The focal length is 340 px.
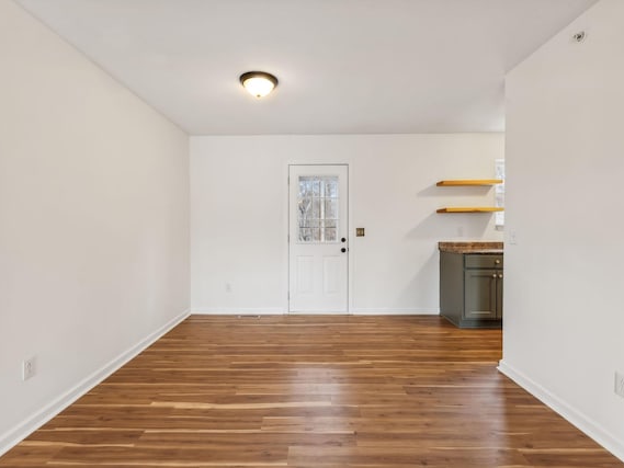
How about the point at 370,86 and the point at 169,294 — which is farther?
the point at 169,294

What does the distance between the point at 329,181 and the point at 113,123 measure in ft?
8.61

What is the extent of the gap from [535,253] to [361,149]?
264 centimetres

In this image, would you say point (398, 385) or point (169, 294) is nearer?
point (398, 385)

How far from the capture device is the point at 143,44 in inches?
88.6

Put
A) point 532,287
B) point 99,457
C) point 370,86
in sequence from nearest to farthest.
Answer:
point 99,457 → point 532,287 → point 370,86

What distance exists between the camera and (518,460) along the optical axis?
1728 millimetres

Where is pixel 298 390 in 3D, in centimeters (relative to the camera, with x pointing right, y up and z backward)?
(-10, -113, -242)

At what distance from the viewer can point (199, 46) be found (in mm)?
2280

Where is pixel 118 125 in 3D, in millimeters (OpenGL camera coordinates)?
(-1650, 928, -2834)

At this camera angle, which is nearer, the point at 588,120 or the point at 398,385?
the point at 588,120

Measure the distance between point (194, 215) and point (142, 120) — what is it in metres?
1.56

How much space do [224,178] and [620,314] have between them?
408cm

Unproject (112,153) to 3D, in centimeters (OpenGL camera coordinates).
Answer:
(-165, 66, -274)

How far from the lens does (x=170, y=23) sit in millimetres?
2030

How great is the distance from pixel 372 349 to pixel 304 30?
274 cm

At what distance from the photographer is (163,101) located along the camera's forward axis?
3.27 metres

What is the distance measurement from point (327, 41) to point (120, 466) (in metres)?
2.72

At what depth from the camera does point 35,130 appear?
195cm

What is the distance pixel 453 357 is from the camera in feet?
10.0

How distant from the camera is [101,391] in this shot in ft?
7.86

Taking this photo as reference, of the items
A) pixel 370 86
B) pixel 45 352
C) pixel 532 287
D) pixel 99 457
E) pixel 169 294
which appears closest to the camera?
pixel 99 457

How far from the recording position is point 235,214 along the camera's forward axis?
4.53m
